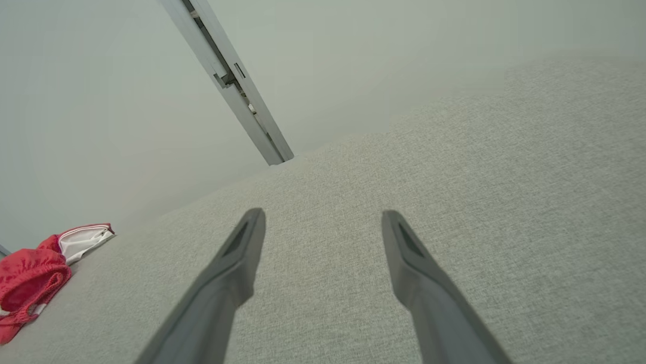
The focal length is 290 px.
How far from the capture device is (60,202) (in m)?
0.82

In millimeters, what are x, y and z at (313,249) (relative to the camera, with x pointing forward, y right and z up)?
(267, -9, -62)

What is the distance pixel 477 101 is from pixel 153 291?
1.452ft

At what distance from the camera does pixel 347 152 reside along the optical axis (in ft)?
1.29

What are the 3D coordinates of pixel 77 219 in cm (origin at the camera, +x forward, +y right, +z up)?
(85.2, -75.1, -11.3)

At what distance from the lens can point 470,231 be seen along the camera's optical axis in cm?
21.8

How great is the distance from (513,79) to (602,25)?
20.37 inches

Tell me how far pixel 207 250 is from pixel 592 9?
0.90m

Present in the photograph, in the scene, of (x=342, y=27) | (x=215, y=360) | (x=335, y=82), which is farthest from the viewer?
(x=335, y=82)

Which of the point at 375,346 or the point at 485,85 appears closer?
the point at 375,346

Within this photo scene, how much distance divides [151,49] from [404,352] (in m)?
0.74

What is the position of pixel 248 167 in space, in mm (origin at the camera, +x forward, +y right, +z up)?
(794, -203, 38)

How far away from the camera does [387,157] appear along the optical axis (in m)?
0.34

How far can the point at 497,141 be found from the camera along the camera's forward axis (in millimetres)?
285

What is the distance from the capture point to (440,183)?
0.27m

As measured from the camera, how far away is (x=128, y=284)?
1.174ft

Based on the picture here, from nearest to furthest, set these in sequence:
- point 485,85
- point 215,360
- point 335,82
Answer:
point 215,360
point 485,85
point 335,82

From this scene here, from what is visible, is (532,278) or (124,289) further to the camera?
(124,289)

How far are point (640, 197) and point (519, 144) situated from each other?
97mm

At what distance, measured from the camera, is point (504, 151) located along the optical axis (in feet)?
0.89

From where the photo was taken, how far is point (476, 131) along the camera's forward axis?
1.020 feet

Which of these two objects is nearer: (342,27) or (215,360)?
(215,360)

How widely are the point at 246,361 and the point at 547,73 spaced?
441 millimetres
